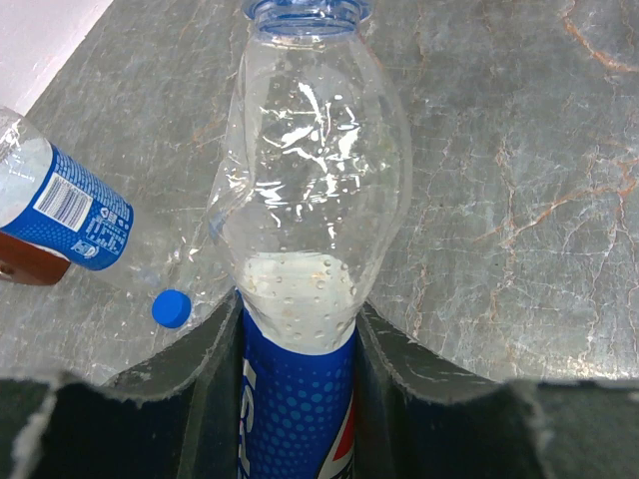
* **nearer the camera, the spot at pixel 323,164 or the spot at pixel 156,245:** the spot at pixel 323,164
* **depth to the spot at pixel 91,368:** 0.351 m
* **the spot at pixel 569,440 depth estimate:** 0.032 m
* **the spot at pixel 156,245 distance from the spot at pixel 633,113:** 0.369 m
* **the spot at pixel 219,290 depth from viewpoint:** 0.346 m
